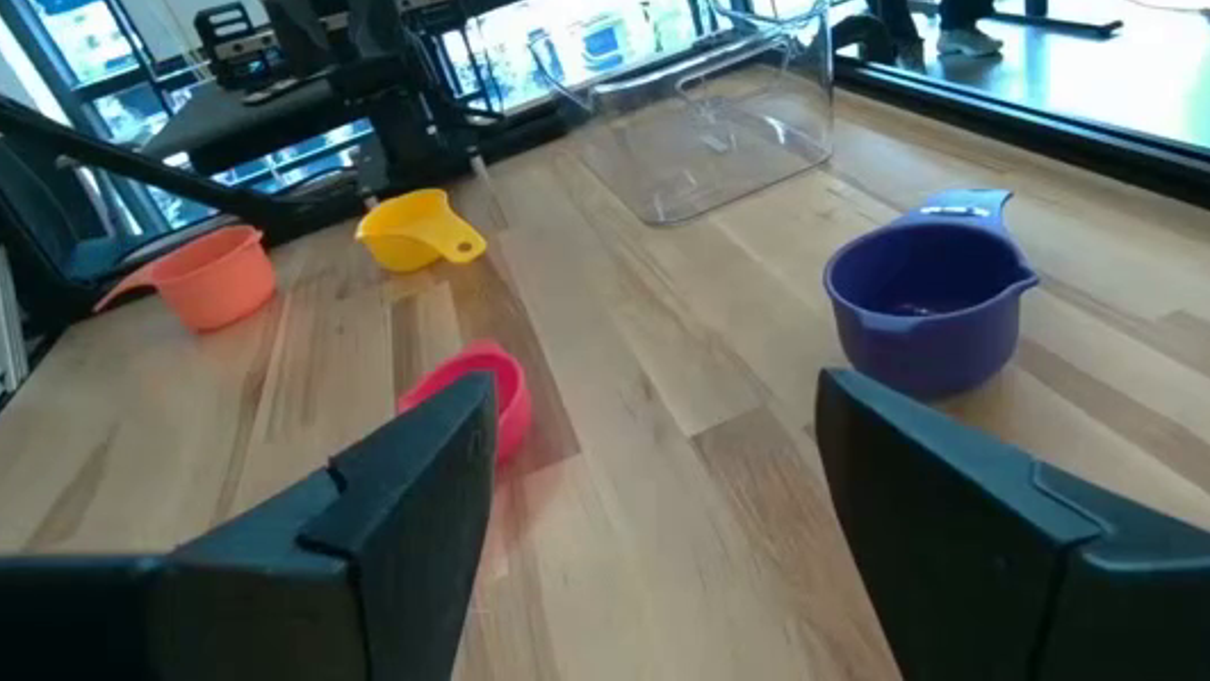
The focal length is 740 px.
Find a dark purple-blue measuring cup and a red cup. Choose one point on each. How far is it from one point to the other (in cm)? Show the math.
Dark purple-blue measuring cup: pixel (928, 281), depth: about 33.4 cm
Red cup: pixel (513, 411), depth: about 33.4 cm
Gap in the image plane: about 19.7 cm
Depth gap = 33.4 - 33.4 = 0.0 cm
Straight-line distance = sqrt(gap in the image plane^2 + depth gap^2) = sqrt(19.7^2 + 0.0^2) = 19.7 cm
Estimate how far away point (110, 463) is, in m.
0.450
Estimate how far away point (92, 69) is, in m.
3.159
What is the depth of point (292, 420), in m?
0.432
